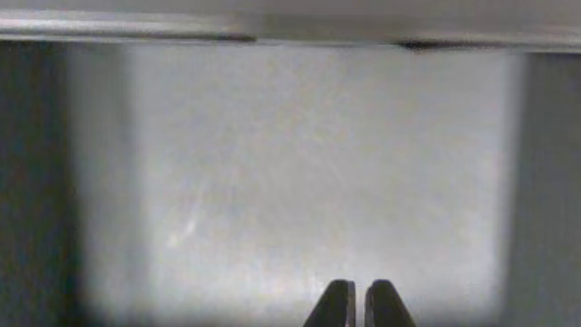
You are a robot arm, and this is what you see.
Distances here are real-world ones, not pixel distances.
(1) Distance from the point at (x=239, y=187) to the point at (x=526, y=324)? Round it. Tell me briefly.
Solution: Roughly 14 cm in a straight line.
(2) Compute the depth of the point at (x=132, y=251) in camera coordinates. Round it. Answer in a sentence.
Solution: That's 23 cm.
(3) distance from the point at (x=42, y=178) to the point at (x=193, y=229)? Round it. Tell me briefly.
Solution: Best guess: 6 cm.
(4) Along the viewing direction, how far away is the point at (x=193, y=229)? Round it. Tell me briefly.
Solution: 22 cm.
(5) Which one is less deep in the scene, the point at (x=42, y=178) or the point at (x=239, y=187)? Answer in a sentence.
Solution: The nearer one is the point at (x=42, y=178).
